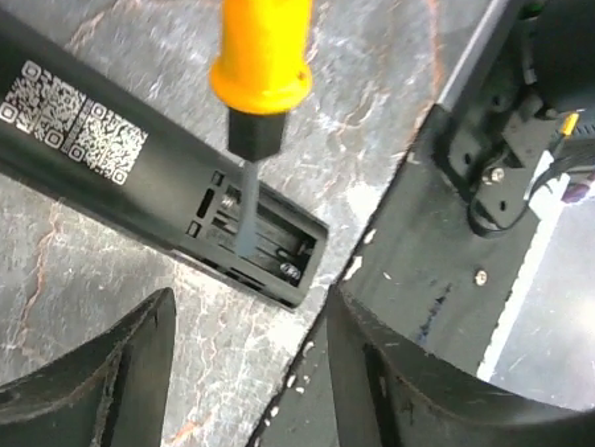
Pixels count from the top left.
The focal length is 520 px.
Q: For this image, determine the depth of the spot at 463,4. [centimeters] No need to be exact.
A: About 28 centimeters from the camera.
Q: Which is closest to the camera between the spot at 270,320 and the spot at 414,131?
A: The nearer one is the spot at 270,320.
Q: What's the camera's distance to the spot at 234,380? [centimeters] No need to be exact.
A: Somewhere near 20 centimeters.
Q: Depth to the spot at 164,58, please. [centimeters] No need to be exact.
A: The spot at 164,58 sits about 18 centimeters away.
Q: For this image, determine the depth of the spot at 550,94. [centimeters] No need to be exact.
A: Close to 29 centimeters.
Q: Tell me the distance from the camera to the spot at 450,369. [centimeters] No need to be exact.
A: The depth is 9 centimeters.
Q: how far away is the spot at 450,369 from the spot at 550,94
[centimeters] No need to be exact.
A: It's about 24 centimeters.
